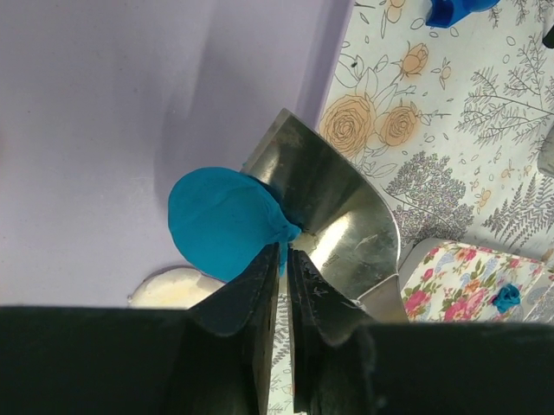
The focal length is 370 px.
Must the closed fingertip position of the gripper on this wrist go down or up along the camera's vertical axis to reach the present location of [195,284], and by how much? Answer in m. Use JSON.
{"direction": "down", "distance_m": 0.024}

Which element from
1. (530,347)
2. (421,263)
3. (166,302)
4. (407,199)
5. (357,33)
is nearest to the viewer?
(530,347)

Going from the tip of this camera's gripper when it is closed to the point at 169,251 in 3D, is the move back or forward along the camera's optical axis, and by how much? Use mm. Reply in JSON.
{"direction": "forward", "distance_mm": 51}

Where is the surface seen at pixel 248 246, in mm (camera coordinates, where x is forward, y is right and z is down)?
(149, -11, 16)

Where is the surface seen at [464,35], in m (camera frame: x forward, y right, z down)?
(0.222, 0.114, -0.104)

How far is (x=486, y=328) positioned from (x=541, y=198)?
420 millimetres

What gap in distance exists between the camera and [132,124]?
6.36 inches

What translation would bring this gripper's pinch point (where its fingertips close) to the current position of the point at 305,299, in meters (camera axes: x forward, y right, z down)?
(-0.060, 0.005, 0.002)

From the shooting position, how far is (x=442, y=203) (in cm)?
29.6

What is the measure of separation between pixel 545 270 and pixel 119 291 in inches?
19.39

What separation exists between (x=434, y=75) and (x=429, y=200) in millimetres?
99

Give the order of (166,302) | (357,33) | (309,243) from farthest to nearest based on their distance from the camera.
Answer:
(166,302) > (357,33) > (309,243)

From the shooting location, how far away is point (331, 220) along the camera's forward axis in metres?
0.140

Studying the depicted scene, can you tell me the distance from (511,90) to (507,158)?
64 mm

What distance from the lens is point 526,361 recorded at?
3.0 cm

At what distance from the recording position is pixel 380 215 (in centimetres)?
13.7

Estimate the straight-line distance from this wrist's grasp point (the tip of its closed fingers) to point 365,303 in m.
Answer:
0.042

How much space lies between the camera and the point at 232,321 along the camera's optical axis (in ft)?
0.250

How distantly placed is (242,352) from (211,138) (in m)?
0.137

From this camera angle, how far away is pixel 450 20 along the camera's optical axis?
196 millimetres

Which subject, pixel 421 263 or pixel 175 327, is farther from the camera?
pixel 421 263

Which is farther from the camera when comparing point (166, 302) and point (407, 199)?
point (407, 199)

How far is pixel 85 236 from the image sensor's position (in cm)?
17.6

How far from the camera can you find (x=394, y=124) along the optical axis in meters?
0.232

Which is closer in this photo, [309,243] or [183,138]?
[309,243]

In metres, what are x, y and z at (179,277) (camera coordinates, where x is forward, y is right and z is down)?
(0.207, -0.054, 0.039)

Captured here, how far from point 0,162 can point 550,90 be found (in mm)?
361
